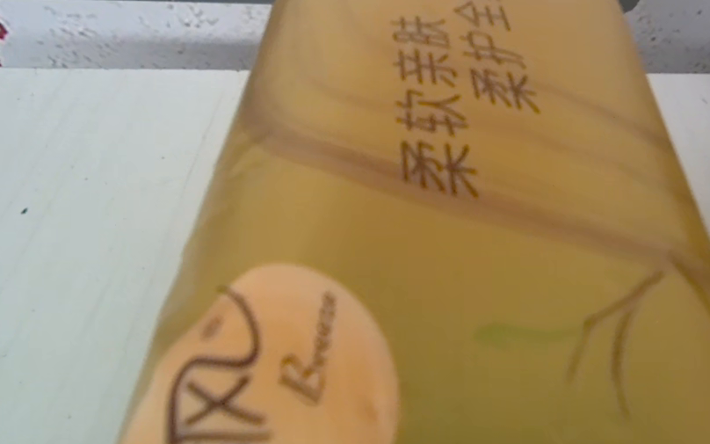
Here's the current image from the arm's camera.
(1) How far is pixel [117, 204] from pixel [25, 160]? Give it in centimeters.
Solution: Roughly 3.9 cm in a straight line.
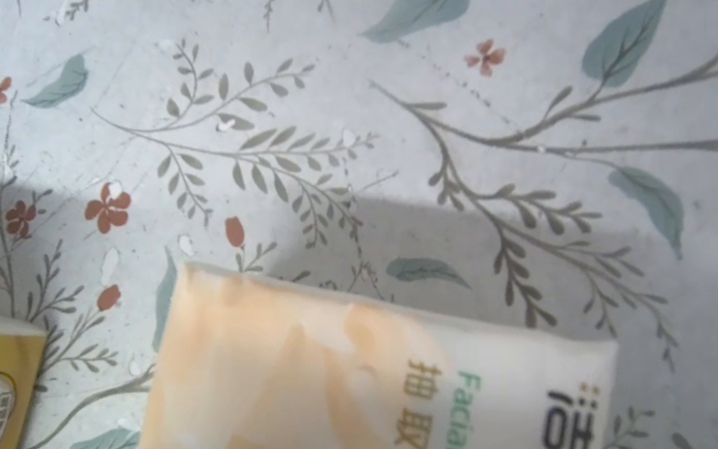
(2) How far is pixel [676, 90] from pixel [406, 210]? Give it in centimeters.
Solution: Roughly 8.2 cm in a straight line.
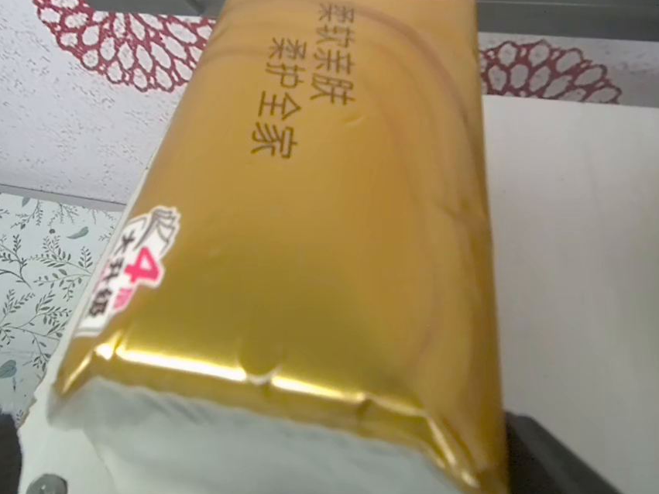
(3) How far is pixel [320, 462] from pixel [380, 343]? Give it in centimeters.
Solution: Roughly 2.4 cm in a straight line.
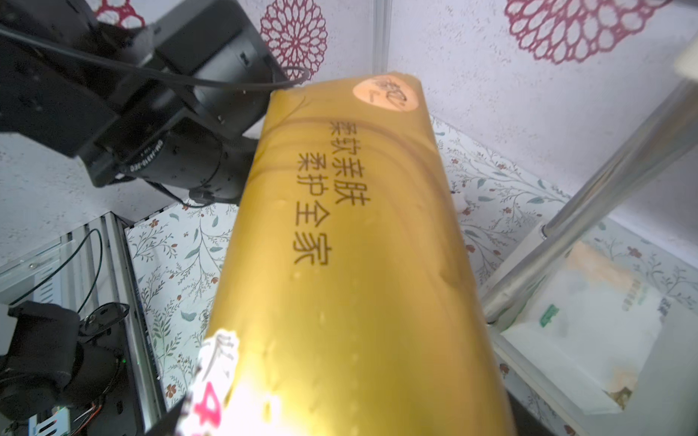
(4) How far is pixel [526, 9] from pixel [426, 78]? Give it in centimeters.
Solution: Roughly 24.1 cm in a straight line.
